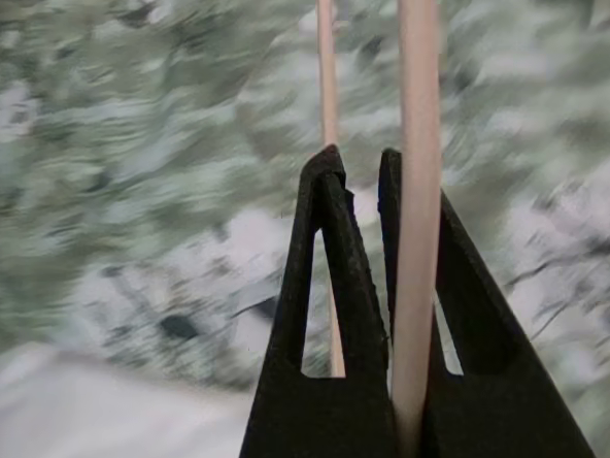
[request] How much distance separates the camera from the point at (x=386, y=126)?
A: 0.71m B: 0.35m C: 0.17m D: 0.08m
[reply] B
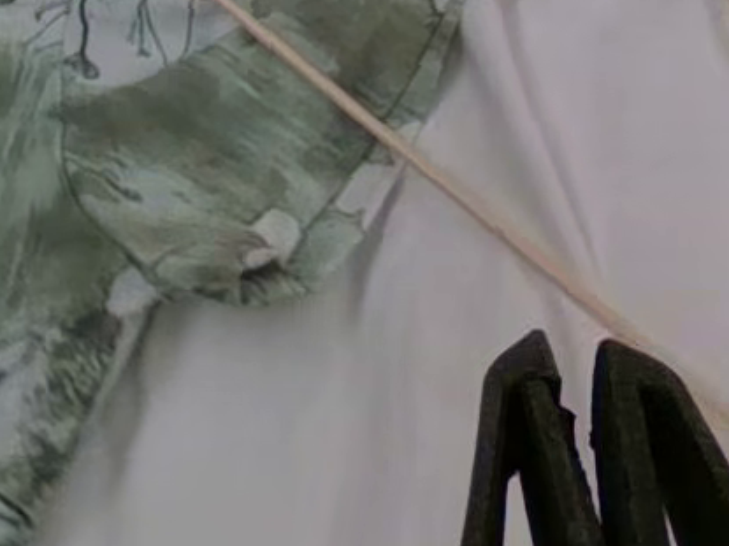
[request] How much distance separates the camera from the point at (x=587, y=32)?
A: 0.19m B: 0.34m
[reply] B
